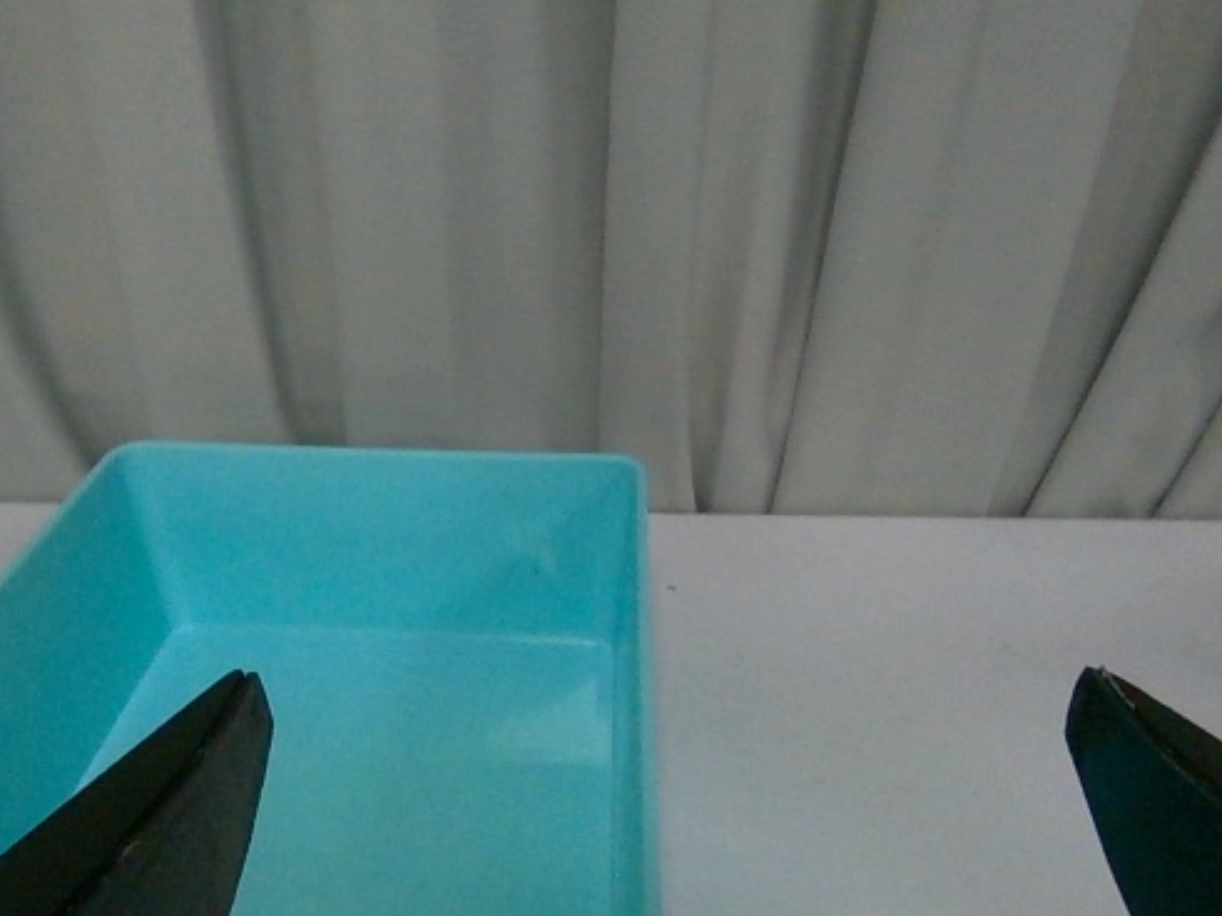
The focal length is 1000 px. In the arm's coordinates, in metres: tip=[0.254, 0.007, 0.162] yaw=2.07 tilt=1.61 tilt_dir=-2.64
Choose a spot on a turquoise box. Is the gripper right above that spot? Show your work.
Turquoise box: at (140, 680)
Where the gripper would land: below the image
Offset right in the image ≈ -0.203 m
Offset up in the image ≈ 0.287 m
Image right, in the arm's axes = (cos(yaw), sin(yaw)) = (cos(2.07), sin(2.07)) = (-0.479, 0.878)
Image up, in the arm's axes = (-sin(yaw), cos(yaw)) = (-0.878, -0.479)
Move = offset right × image right + offset up × image up = -0.203 × (-0.479, 0.878) + 0.287 × (-0.878, -0.479) = (-0.155, -0.316) m
Target = tip + move = (0.254, 0.007) + (-0.155, -0.316) = (0.099, -0.309) m
Distance to move = √((-0.155)² + (-0.316)²) = 0.352 m
Lined up (within 0.02 m)? 0.352 ≥ 0.02, so no
